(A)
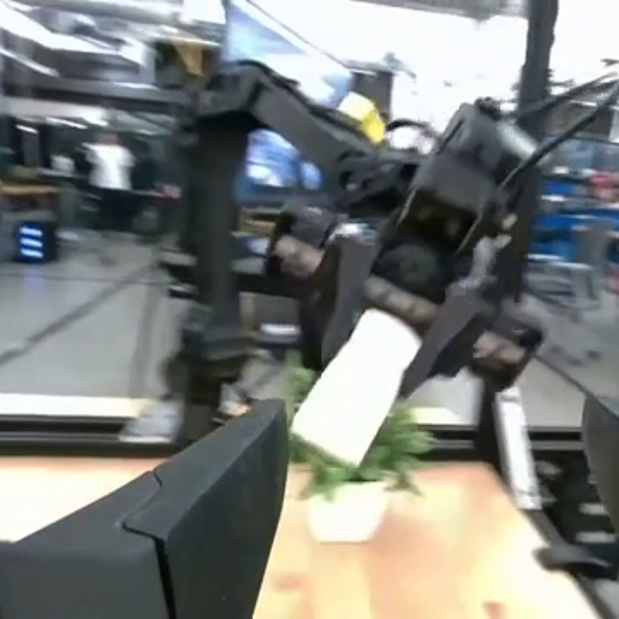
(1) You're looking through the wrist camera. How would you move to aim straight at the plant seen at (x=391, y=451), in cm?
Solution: 0.2 cm to the left, 22.8 cm down
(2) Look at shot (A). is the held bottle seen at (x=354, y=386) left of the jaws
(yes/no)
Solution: yes
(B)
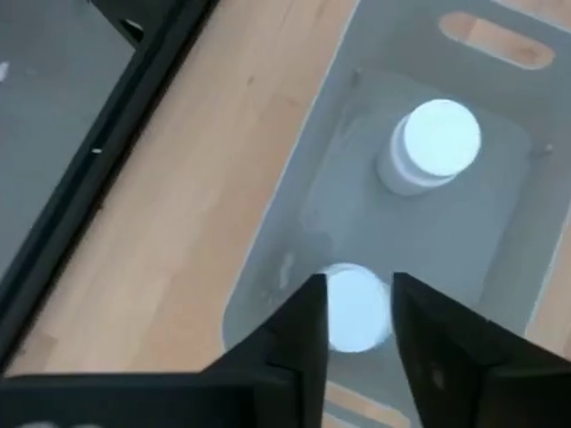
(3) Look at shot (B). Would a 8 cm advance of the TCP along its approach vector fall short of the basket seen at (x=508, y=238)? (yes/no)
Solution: yes
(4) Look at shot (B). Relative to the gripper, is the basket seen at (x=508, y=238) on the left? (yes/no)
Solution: no
